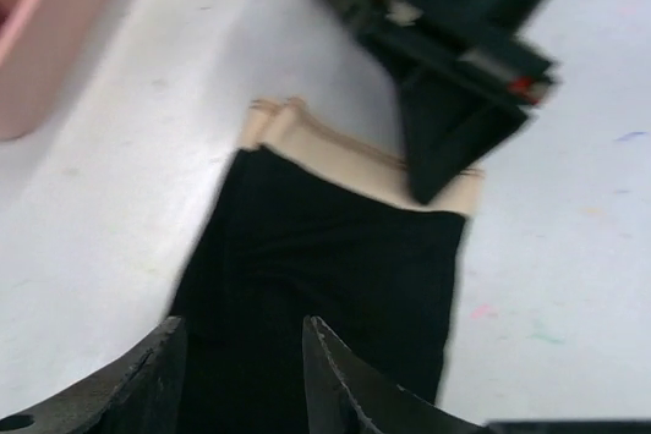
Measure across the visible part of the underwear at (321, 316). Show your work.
Actual size ~ 16.6 cm
Endpoints: (186, 264), (443, 364)
Apparent size = sqrt((443 - 186)**2 + (364 - 264)**2) = 276 px
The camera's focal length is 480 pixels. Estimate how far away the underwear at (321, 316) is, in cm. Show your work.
Distance from the camera = focal length * actual size / apparent size = 480 * 16.6 / 276 = 28.9 cm
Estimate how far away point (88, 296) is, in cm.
26.0
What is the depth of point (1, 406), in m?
0.24
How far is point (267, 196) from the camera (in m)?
0.29
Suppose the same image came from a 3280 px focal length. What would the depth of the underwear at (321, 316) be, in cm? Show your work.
Distance from the camera = focal length * actual size / apparent size = 3280 * 16.6 / 276 = 197.3 cm
